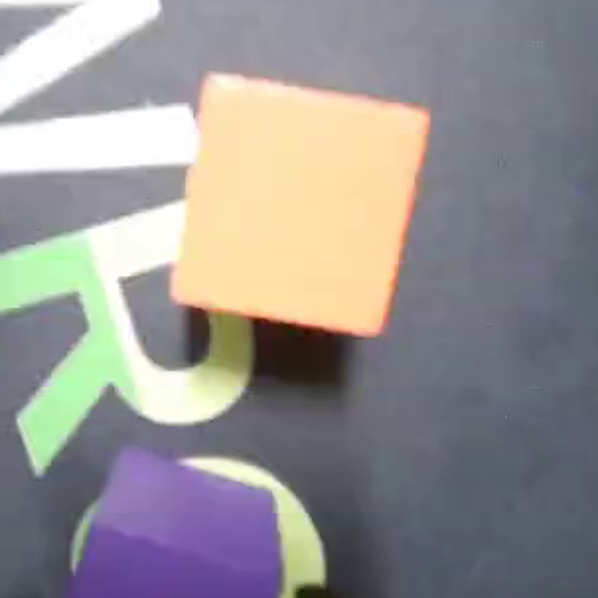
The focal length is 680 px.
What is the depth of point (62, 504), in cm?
11.7
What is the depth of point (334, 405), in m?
0.110
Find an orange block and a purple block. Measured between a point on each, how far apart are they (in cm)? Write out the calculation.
Orange block: at (302, 180), depth ≈ 7.6 cm
Purple block: at (180, 571), depth ≈ 8.9 cm
Gap across the image ≈ 5.0 cm
Depth gap = 8.9 − 7.6 = 1.3 cm
Straight-line distance = √(gap across the image² + depth gap²) = √(5.0² + 1.3²) = 5.2 cm
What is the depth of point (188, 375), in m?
0.112
